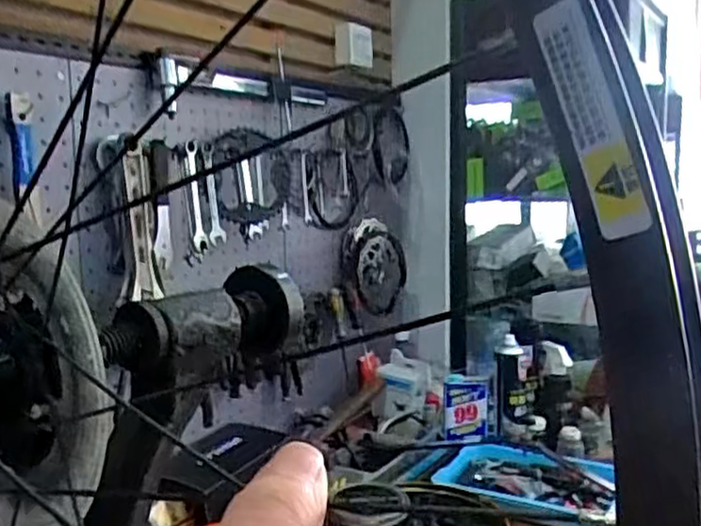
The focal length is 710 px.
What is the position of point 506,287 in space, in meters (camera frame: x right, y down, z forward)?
(0.393, 0.063, 1.779)

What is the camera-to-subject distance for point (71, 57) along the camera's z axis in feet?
3.052

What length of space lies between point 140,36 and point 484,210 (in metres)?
1.099

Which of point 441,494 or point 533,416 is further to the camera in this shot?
point 533,416

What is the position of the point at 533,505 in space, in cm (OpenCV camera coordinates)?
(31.4, 41.6, 121.0)

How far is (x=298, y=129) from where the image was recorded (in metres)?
1.416

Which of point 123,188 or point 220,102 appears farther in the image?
point 220,102

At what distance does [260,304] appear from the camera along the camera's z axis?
43.9cm

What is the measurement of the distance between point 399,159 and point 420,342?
0.437m

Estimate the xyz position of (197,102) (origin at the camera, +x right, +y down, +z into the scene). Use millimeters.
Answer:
(-236, -248, 1106)

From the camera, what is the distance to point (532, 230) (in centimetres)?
192.7

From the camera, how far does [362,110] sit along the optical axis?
4.796ft

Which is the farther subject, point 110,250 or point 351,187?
point 351,187

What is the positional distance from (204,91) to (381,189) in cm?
59.2

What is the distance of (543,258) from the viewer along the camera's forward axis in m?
1.775

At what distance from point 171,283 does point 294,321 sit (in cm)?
72.7

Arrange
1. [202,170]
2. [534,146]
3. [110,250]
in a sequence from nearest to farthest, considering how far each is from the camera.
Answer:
[110,250] < [202,170] < [534,146]

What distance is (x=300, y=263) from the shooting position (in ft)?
4.687

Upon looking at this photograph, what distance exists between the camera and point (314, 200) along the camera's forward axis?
4.663 feet

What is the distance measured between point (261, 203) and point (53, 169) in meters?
0.387

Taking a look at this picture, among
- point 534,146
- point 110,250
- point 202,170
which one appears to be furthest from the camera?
point 534,146

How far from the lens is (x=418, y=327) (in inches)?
66.21

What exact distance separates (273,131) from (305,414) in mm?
571
